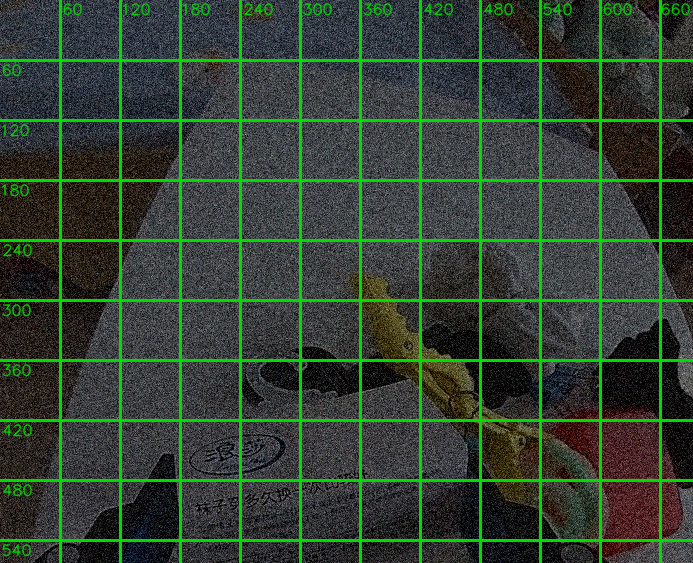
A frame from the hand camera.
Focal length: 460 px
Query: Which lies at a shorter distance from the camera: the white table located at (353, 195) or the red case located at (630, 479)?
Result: The red case, it seems.
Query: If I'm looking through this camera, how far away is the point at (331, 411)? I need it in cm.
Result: Roughly 11.0 centimeters.
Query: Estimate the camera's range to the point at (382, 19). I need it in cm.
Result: Close to 72.4 centimeters.
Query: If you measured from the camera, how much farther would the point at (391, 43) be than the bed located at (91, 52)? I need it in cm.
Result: The point at (391, 43) is 18.8 centimeters farther back.
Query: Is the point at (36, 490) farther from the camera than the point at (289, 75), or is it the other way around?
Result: I think the point at (36, 490).
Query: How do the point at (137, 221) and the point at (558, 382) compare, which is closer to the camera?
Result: The point at (558, 382), by the look of it.
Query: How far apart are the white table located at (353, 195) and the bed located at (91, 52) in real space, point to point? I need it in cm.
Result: roughly 41.3 centimeters
